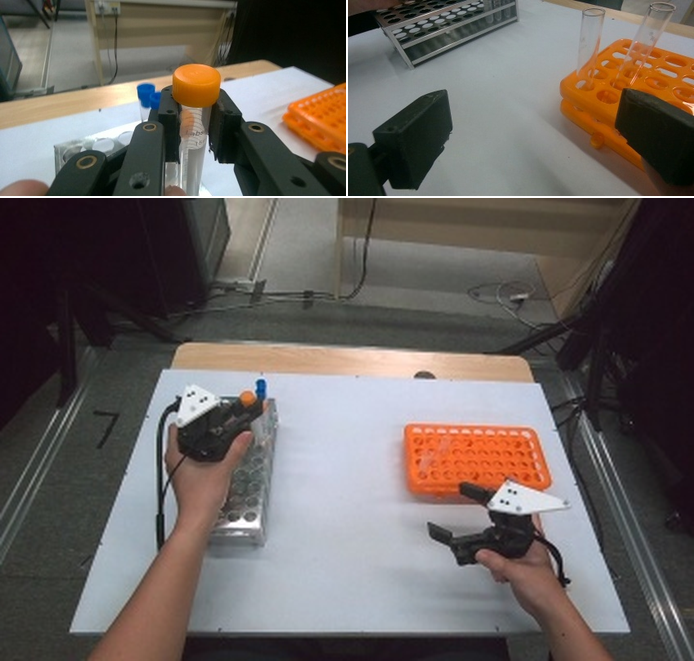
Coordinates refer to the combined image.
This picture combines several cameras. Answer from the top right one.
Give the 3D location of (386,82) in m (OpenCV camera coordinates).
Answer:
(-0.214, -0.025, 0.279)

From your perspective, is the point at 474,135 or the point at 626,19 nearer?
the point at 474,135

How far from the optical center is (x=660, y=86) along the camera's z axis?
15.7cm

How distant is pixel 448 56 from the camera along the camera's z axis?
0.32m

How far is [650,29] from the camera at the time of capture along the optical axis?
121 mm

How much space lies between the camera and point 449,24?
0.31 metres

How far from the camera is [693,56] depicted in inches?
10.11

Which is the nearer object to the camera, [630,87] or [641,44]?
[641,44]

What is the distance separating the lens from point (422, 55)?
0.979 feet

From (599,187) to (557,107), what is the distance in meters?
0.09

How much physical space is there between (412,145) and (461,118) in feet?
0.51

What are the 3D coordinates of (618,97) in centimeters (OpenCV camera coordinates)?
(8.3, 0.0, 15.1)

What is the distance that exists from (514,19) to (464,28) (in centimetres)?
11.0

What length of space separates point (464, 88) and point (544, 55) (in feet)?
0.45

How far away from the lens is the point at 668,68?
172 mm

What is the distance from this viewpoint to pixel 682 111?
0.210 ft

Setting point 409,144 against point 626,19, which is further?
point 626,19
